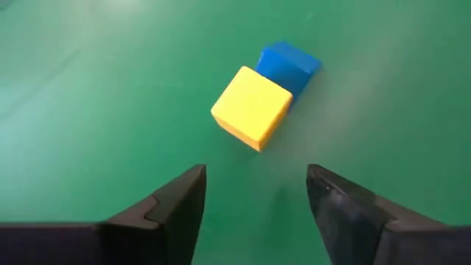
Query: If the photo were a map with north at the top, would the yellow cube @ (252, 108) be north of the blue block @ (290, 65)?
Result: no
Query: In a Cartesian frame with y pointing up over the image, would subtracting the y of the blue block @ (290, 65) from the y of the yellow cube @ (252, 108) give a negative or positive number?
Result: negative
